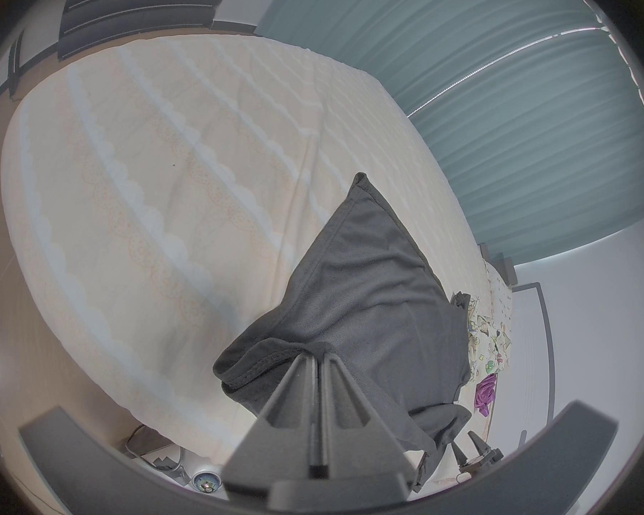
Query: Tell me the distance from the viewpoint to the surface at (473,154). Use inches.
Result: 42 in.
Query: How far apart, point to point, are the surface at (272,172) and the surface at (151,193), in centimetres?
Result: 12 cm.
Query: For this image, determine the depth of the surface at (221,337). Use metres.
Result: 0.12 m.
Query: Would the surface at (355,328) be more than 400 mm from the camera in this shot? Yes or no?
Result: No.
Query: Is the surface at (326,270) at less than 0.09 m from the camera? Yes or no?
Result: No.
